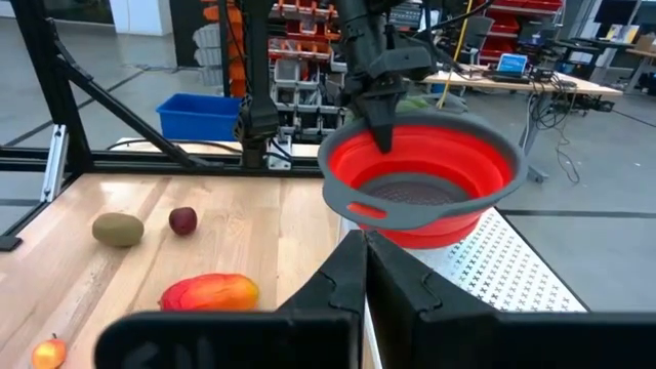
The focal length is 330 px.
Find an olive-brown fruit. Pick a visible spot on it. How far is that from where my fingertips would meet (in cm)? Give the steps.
Where the fingertips would meet: pixel (361, 242), depth: about 10.9 cm
Olive-brown fruit: pixel (117, 231), depth: about 50.6 cm
Forward = object depth - fingertip depth = 50.6 - 10.9 = 39.7 cm
Right of the fingertips: about -33.8 cm
Down from the fingertips: about 5.1 cm
Distance = sqrt(forward^2 + right^2 + down^2) = sqrt(39.7^2 + (-33.8)^2 + 5.1^2) = 52.4 cm
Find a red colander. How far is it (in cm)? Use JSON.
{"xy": [415, 193], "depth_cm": 39.5}
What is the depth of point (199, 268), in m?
0.503
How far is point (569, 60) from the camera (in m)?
4.767
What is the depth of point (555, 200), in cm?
257.1
